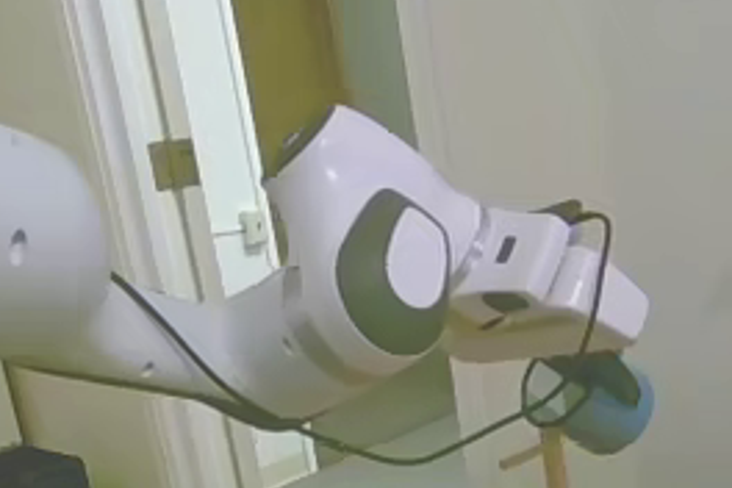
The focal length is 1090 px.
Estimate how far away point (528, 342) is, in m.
0.821
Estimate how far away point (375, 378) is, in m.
0.683
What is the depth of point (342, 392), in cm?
69.6
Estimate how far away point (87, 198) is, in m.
0.521
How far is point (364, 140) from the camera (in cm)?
68.9
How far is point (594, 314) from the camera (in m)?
0.734
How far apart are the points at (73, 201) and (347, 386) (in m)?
0.223
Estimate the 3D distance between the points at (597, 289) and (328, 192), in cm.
19.1
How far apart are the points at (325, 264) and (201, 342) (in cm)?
10.4
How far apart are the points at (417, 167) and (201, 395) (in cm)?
20.4
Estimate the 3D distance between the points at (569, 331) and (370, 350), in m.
0.181
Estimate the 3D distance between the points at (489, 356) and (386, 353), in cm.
22.4
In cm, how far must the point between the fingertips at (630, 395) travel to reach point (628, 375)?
2.3
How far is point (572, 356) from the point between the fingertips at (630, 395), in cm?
8.1
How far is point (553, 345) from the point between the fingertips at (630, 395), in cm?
11.1
